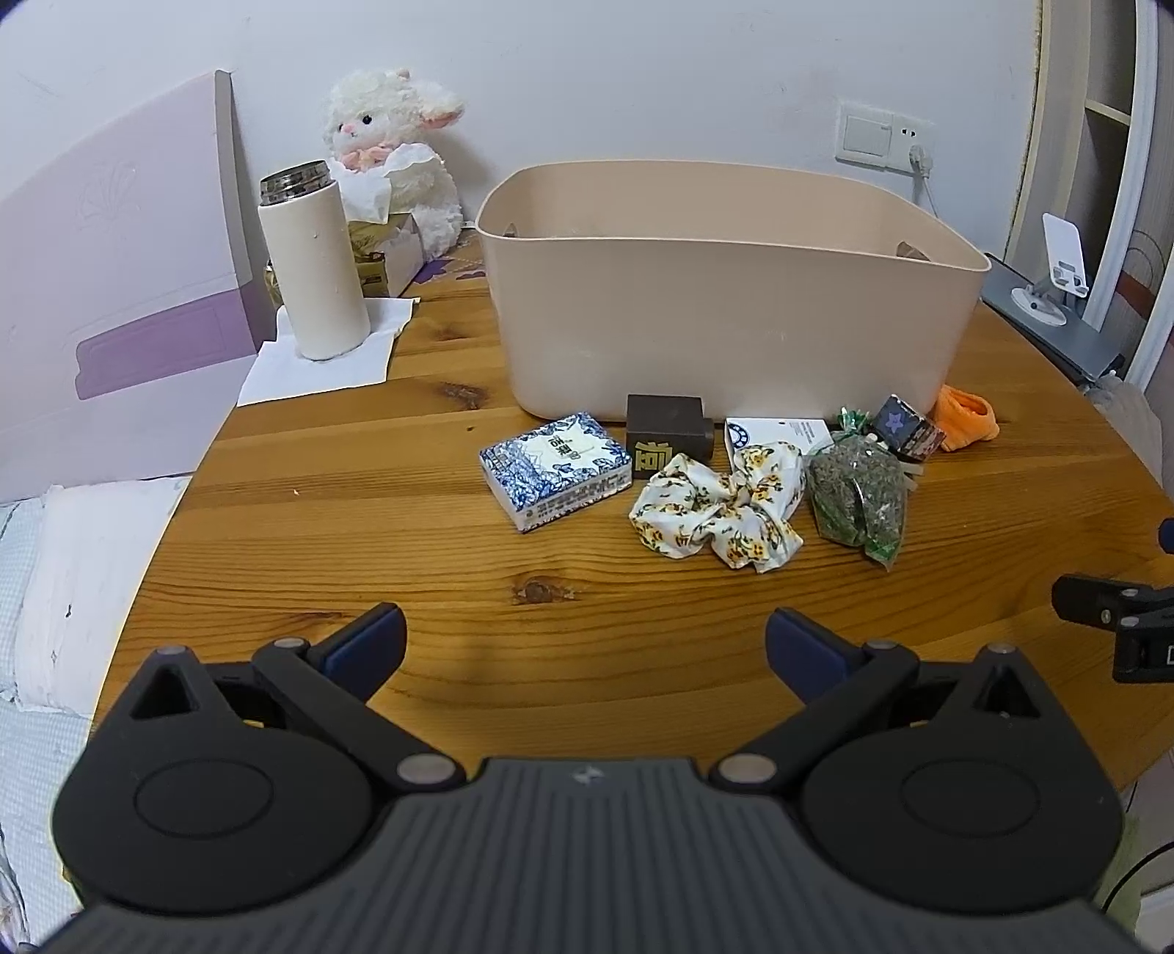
Would a photo of the blue-patterned box @ 555,470 taken from the same distance as one of the beige bin @ 727,323 show it larger?
[1] no
[2] yes
1
When carrying the beige bin @ 727,323 past obstacles, does the arm need less clearance than with the blue-patterned box @ 555,470?
[1] no
[2] yes
1
